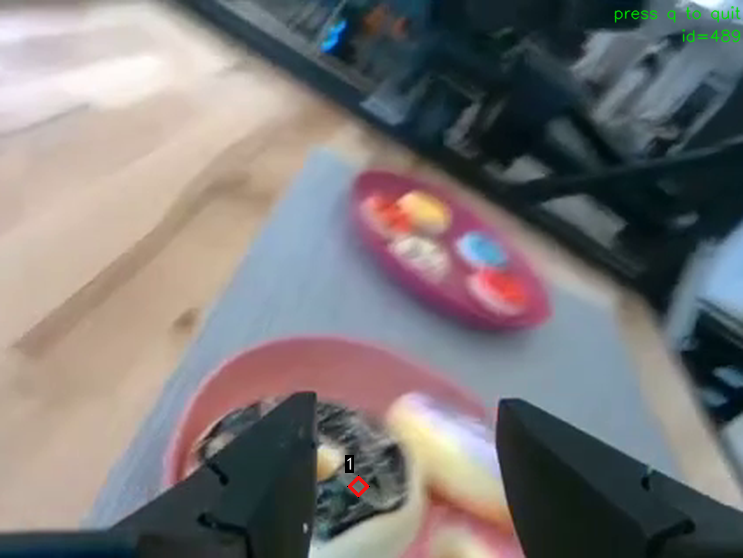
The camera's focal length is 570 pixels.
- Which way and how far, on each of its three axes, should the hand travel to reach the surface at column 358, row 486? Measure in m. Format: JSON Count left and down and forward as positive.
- {"left_m": 0.01, "down_m": 0.05, "forward_m": 0.05}
